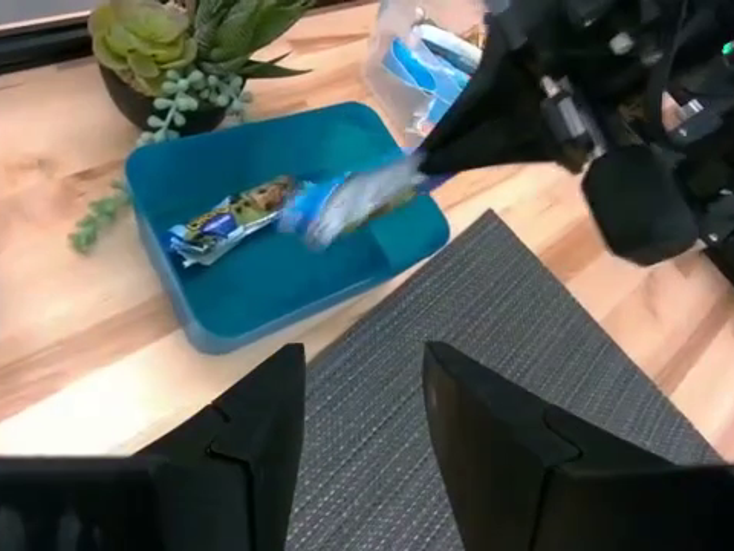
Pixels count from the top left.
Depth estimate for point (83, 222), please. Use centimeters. Maybe 30.9 cm.
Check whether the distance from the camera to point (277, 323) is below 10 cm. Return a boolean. False
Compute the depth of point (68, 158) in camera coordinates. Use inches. Depth: 12.8 in.
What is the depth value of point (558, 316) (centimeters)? 44.6 cm.
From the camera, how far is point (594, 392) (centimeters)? Close to 42.5 cm.
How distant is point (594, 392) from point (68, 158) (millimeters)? Approximately 444 mm.
